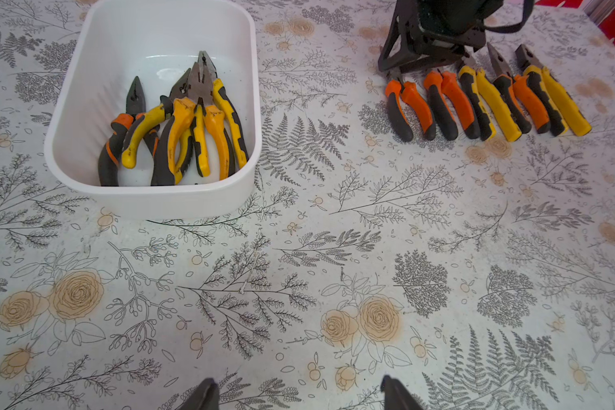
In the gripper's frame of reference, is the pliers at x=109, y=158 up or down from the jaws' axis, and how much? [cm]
Up: 3.4 centimetres.

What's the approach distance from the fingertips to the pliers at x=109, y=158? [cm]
About 18.6 centimetres.

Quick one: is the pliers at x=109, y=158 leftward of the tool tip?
yes

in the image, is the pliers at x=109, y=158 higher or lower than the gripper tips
Higher.

